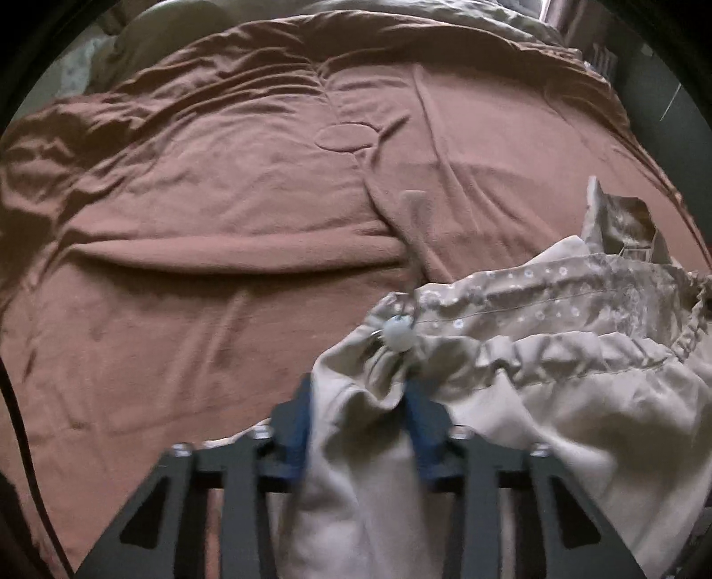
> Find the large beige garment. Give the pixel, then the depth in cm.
(556, 401), 10.2 cm
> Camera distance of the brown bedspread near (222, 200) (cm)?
17.1 cm
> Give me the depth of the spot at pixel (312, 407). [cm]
9.6 cm
